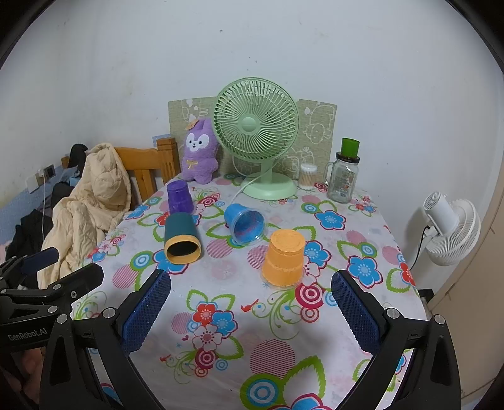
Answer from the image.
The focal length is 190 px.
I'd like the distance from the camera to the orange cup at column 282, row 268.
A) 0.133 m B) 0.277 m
B)

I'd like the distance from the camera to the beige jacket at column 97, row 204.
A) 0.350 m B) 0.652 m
B)

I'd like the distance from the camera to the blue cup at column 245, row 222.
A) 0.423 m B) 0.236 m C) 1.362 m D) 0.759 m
A)

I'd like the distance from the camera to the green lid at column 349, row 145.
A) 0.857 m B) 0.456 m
B)

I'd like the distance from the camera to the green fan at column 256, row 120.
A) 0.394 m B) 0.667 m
A)

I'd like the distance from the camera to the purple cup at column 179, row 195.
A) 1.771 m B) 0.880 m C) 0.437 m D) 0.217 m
C)

